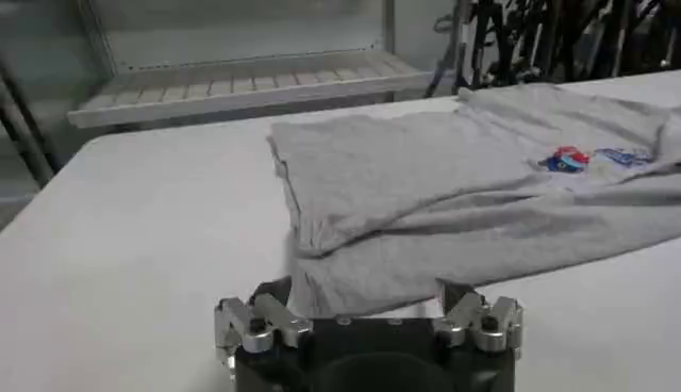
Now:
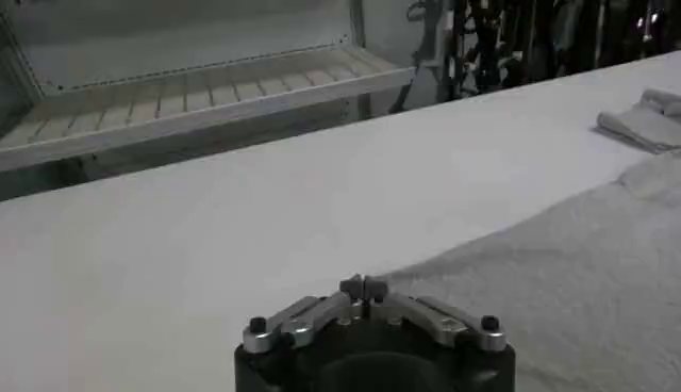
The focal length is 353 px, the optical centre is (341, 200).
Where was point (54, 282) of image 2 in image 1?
[144, 179]
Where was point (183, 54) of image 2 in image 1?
[234, 47]
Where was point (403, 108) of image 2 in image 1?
hidden
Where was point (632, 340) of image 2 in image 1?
[515, 232]
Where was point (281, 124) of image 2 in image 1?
hidden
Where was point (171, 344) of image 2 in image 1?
[221, 213]
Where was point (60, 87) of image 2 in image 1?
[130, 67]
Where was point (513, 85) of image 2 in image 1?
hidden
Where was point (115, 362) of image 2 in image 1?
[186, 218]
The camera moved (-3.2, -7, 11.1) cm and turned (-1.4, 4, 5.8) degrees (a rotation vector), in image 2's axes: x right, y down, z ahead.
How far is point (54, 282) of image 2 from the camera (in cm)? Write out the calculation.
Same point in image 1: (144, 179)
Lens distortion: small
Corrected for the turn = (144, 179) rotated by (1.4, -4, -5.8) degrees = (108, 191)
Shift in y = 191 − 282 = -91 px
Pixels from centre = 191 − 200 = -9 px
Depth = (focal length × move down − pixels from centre × move ahead) ÷ shift = (353 × (-7) − (-9) × 11.1) ÷ (-91) = (-2471 − (-99.9)) ÷ (-91) = -2371.1 ÷ (-91) = 26.1 cm
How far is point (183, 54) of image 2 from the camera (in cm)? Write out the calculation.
Same point in image 1: (234, 47)
Lens distortion: small
Corrected for the turn = (234, 47) rotated by (1.4, -4, -5.8) degrees = (189, 46)
Shift in y = 46 − 54 = -8 px, too small to triangulate
Estimated depth ≈ 99.2 cm
